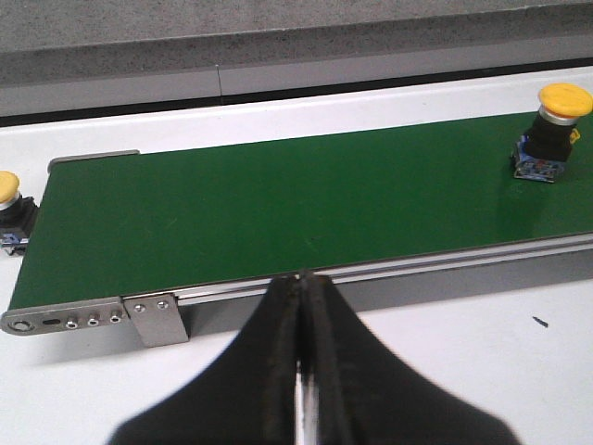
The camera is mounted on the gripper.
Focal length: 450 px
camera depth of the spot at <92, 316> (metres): 0.309
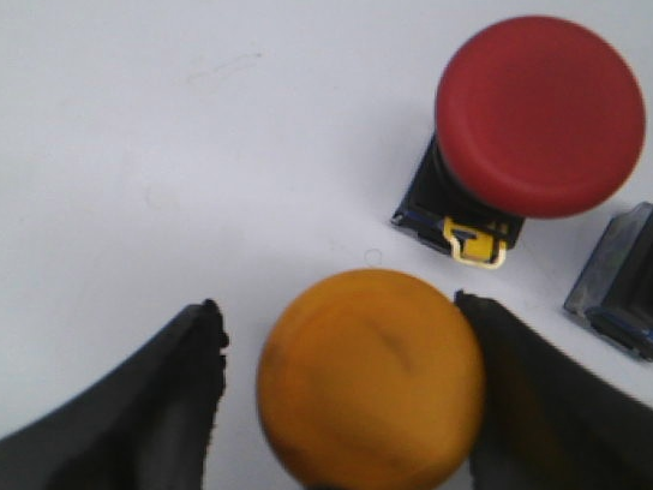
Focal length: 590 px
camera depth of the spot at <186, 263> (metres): 0.176
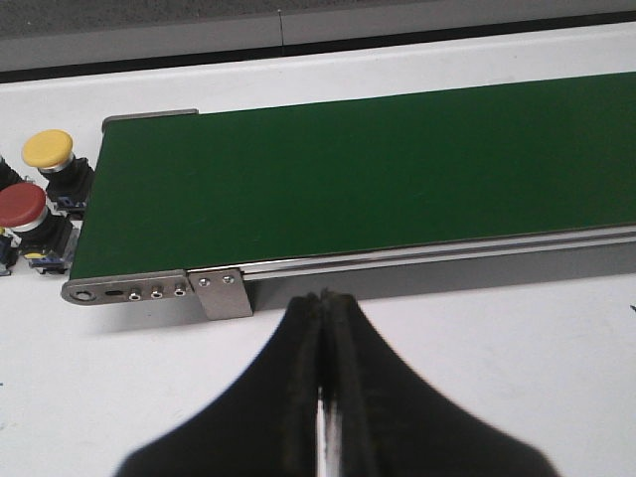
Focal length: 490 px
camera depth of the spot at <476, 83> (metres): 0.518
